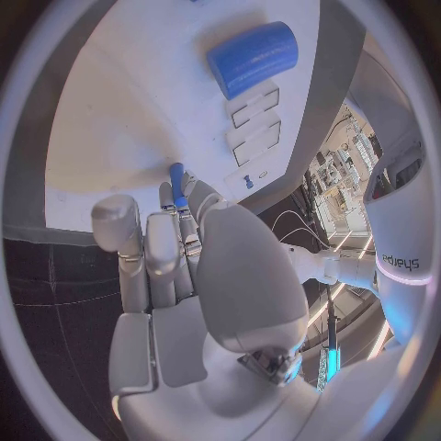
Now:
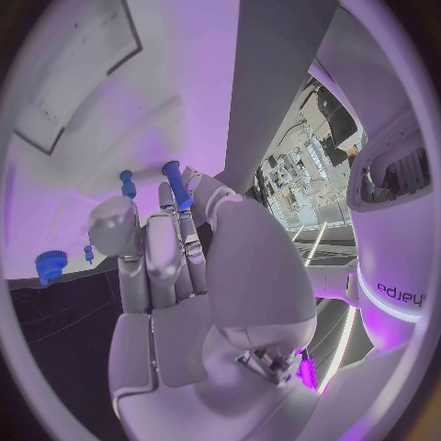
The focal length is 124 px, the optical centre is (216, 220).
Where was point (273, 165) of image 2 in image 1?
[321, 162]
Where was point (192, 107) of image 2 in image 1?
[278, 147]
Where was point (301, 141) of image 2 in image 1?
[349, 136]
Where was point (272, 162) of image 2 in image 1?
[320, 158]
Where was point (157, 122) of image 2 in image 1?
[265, 155]
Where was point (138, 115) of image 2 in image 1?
[260, 153]
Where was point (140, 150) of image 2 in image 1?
[255, 165]
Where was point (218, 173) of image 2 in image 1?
[281, 175]
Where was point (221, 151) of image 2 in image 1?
[285, 163]
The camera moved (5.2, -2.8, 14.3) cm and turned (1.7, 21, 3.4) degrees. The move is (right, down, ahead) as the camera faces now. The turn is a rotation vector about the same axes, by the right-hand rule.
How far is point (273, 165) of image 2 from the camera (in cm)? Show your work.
In image 1: (321, 162)
Lens distortion: too large to triangulate
Estimated depth ≈ 272.2 cm
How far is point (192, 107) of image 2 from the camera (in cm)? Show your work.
In image 1: (278, 147)
Lens distortion: too large to triangulate
Estimated depth ≈ 9.1 cm
